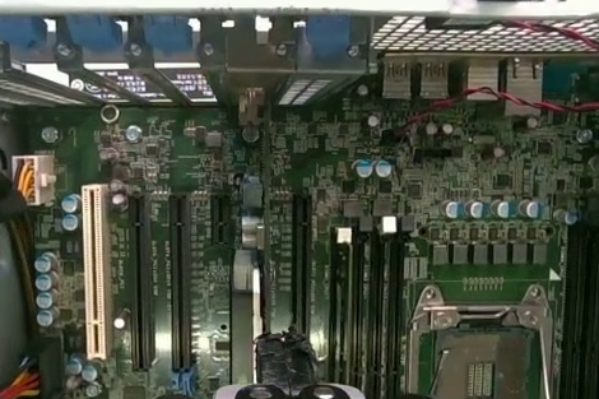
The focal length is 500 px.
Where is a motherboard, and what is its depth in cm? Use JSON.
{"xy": [408, 239], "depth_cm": 24.5}
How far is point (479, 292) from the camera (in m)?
0.260
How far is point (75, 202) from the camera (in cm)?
24.6
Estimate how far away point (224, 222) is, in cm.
25.0
